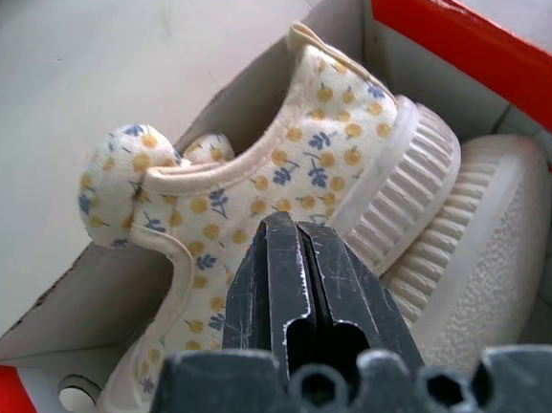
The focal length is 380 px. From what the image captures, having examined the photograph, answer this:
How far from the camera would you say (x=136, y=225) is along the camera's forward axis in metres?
0.12

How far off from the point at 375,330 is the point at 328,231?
0.115ft

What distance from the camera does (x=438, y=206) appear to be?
0.395ft

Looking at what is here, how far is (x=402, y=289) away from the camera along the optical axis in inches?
4.43

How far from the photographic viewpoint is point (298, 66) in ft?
0.43

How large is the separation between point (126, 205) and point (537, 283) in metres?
0.13

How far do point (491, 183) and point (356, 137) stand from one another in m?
0.04

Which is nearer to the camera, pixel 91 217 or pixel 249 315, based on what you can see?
pixel 249 315

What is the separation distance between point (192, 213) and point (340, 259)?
0.200ft

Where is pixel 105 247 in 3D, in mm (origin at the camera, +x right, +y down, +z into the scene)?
(-56, 14, 124)

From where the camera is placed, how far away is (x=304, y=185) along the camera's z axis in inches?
4.79

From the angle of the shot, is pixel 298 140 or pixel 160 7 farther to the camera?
pixel 160 7

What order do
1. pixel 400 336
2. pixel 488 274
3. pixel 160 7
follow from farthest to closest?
pixel 160 7 → pixel 488 274 → pixel 400 336

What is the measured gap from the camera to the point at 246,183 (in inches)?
4.76

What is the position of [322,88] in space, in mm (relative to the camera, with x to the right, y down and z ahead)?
(15, -39, 125)

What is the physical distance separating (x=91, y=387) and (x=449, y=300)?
0.14 m

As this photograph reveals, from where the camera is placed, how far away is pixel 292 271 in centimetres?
6.8

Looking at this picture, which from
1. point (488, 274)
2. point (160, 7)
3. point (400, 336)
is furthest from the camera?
point (160, 7)

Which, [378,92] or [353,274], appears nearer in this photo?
[353,274]

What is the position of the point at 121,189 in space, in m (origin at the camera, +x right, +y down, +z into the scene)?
(-0.046, -0.005, 0.111)

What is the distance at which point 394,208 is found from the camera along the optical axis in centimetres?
11.6

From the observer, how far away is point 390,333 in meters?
0.06

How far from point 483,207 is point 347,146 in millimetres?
46
